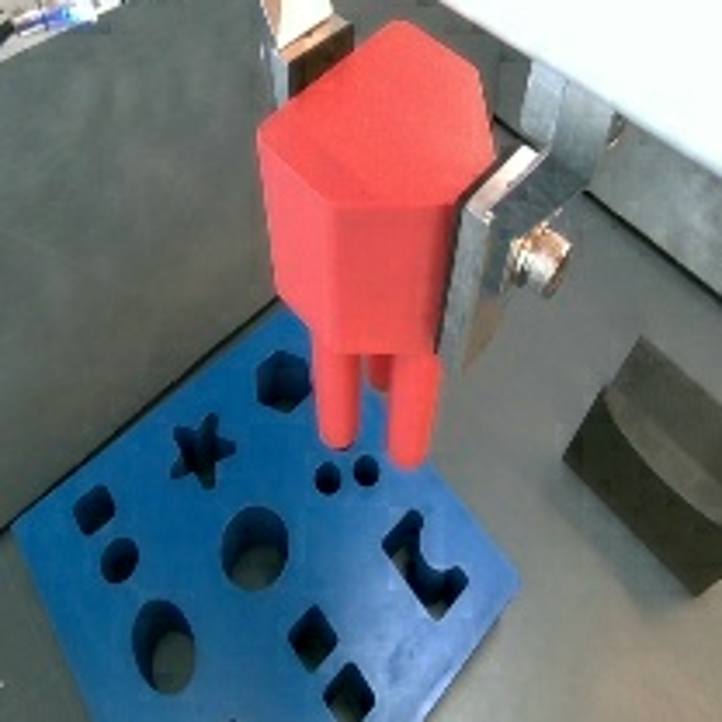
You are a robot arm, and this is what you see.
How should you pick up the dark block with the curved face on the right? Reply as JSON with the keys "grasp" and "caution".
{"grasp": "Close the jaws on two opposite flat sides", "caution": "Avoid gripping on the curved face, where the jaws could slip"}
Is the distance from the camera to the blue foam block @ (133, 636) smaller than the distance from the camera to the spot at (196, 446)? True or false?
True
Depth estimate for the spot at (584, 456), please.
Around 425 millimeters
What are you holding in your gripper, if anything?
A red block with round pegs
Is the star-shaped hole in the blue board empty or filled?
The star-shaped hole is empty.
